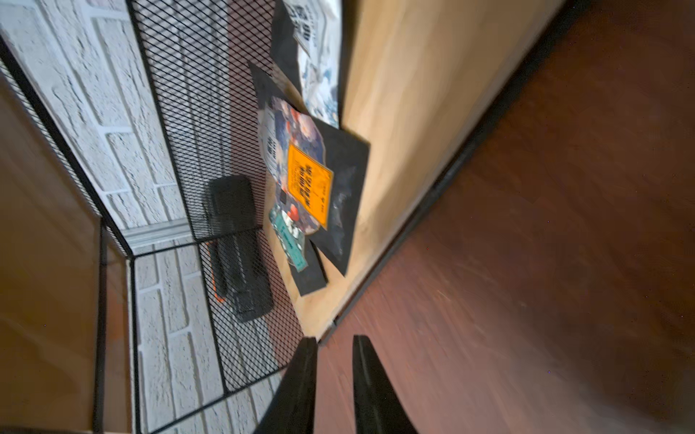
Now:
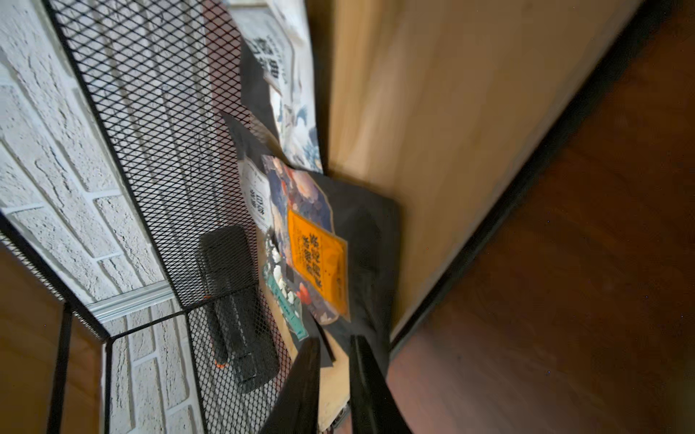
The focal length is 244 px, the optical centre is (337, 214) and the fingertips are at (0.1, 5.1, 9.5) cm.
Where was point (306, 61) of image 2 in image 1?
[335, 31]
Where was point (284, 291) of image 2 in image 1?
[290, 227]
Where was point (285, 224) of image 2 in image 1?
[286, 156]
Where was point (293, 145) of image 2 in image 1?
[315, 99]
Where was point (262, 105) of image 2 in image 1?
[289, 61]
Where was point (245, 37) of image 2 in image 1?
[285, 1]
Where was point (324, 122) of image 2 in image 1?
[341, 86]
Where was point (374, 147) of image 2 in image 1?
[378, 111]
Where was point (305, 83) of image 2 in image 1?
[332, 49]
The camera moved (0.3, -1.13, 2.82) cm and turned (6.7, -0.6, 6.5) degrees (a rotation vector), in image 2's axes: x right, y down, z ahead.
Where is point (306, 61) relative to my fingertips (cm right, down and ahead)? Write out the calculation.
Match in image 1: (335, 31)
Lens distortion: small, but non-square pixels can throw off triangulation
Depth by eye ≈ 7.7 cm
Right of the camera ≈ -1.0 cm
Down from the camera ≈ -4.5 cm
From the fingertips = (right, down, depth) - fingertips = (-1.0, -4.5, 7.7) - (0.1, 5.1, 9.5) = (-1.1, -9.6, -1.8) cm
If I closed now, would that point be between the fingertips? no
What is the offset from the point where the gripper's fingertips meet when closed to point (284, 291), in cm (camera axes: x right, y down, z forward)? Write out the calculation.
Match in image 1: (290, 227)
Lens distortion: small, but non-square pixels can throw off triangulation
Depth by eye ≈ 16.1 cm
Right of the camera ≈ -3.5 cm
Down from the camera ≈ 4.8 cm
From the fingertips = (right, down, depth) - fingertips = (-3.5, 4.8, 16.1) - (0.1, 5.1, 9.5) = (-3.6, -0.3, 6.6) cm
If I closed now, would that point be between the fingertips? no
